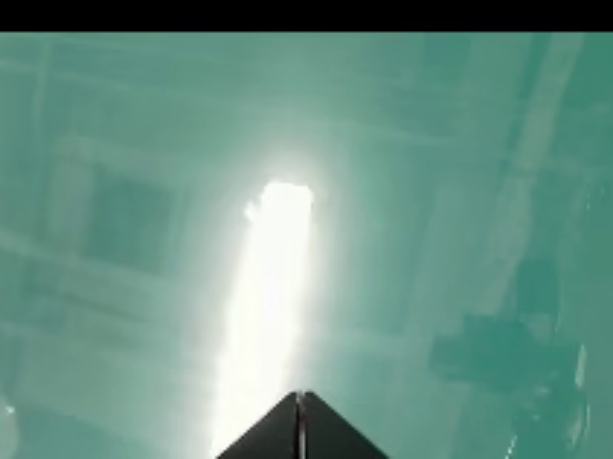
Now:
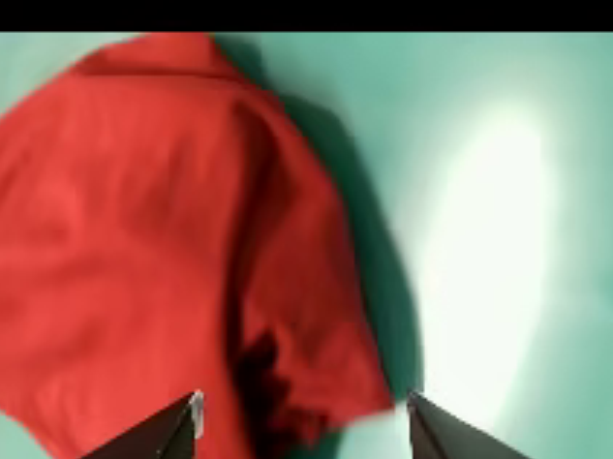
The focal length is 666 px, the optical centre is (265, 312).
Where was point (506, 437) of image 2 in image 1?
[358, 218]
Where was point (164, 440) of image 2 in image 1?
on the gripper
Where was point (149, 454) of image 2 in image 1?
on the gripper
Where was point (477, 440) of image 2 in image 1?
on the gripper
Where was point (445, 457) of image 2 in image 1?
on the gripper
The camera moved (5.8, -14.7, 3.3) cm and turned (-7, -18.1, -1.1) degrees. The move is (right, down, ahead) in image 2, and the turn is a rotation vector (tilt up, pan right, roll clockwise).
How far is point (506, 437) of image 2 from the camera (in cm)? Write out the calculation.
Match in image 1: (358, 218)
Lens distortion: small
Without the rotation = (358, 218) rotated by (7, 18.1, 1.1) degrees = (600, 122)
Parallax in y = 122 - 437 = -315 px
Pixels from centre = 122 - 312 = -190 px
Depth = (focal length * move down - pixels from centre * move ahead) / parallax = (666 * (-14.7) - (-190) * 3.3) / (-315) = (-9790.2 - (-627)) / (-315) = -9163.2 / (-315) = 29.1 cm
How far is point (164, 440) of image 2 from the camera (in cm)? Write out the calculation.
Match in image 1: it moves with the camera, so can't triangulate
Estimated depth ≈ 13.8 cm
